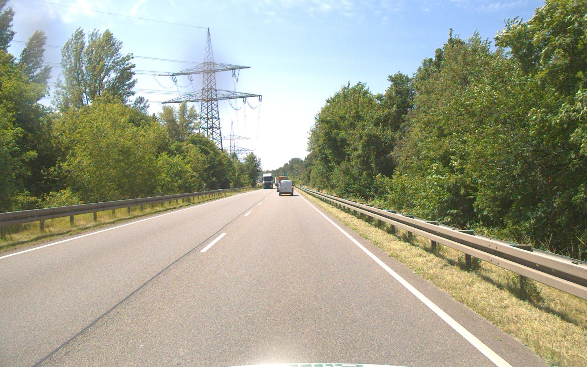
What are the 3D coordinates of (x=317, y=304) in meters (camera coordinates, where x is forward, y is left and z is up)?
(6.22, -0.25, -1.49)

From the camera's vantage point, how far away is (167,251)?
10846mm

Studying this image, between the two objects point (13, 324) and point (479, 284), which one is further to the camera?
point (479, 284)

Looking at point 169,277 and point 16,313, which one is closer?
point 16,313

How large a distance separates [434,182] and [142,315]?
14.3 m

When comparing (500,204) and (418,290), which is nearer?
(418,290)

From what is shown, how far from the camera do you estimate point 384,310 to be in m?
6.00

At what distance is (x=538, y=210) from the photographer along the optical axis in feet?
45.5

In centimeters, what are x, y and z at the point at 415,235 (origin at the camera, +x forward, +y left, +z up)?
(1250, -298, -133)

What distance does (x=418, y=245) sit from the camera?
11.1 meters

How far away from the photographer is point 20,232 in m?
13.1

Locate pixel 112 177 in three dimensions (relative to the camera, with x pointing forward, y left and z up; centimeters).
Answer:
(3089, 1161, 16)

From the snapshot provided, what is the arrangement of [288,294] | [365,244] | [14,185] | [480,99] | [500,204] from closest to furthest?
[288,294], [365,244], [480,99], [500,204], [14,185]

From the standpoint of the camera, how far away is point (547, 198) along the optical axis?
1373 cm

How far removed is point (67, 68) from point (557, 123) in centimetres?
5685

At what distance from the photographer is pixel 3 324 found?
17.3ft

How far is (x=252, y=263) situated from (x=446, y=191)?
1041 cm

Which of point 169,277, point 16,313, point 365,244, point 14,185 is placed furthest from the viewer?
point 14,185

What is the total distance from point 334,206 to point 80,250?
764 inches

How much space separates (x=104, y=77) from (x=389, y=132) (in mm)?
38748

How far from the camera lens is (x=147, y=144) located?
3748 cm

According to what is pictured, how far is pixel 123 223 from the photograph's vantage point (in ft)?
59.0

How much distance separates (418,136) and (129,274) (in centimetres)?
2038
